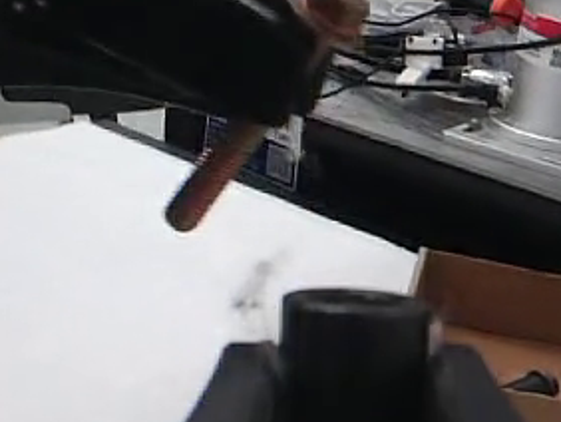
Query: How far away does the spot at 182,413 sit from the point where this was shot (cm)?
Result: 49.1 cm
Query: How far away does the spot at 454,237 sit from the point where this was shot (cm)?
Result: 75.9 cm
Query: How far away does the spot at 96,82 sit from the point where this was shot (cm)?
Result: 22.2 cm
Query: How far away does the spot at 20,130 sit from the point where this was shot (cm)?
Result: 88.3 cm
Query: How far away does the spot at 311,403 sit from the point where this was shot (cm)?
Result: 11.0 cm
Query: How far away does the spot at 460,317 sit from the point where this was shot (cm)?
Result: 60.9 cm
